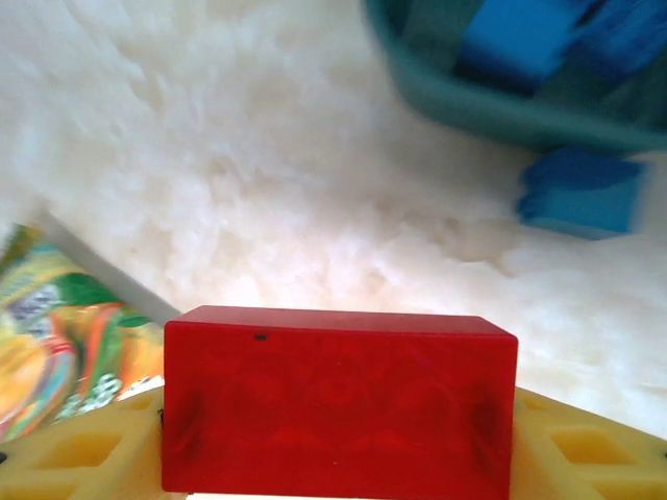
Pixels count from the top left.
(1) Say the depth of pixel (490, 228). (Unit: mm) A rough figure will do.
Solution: About 207mm
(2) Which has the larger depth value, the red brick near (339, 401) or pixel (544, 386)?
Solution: Pixel (544, 386)
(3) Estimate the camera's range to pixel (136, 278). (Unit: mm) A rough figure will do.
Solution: About 228mm
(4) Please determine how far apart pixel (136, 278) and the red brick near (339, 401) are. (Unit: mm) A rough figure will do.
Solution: About 193mm
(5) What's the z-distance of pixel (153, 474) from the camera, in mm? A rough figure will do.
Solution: About 73mm
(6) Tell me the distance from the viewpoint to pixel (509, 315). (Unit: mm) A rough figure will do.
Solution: About 204mm
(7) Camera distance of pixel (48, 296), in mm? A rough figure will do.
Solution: About 206mm
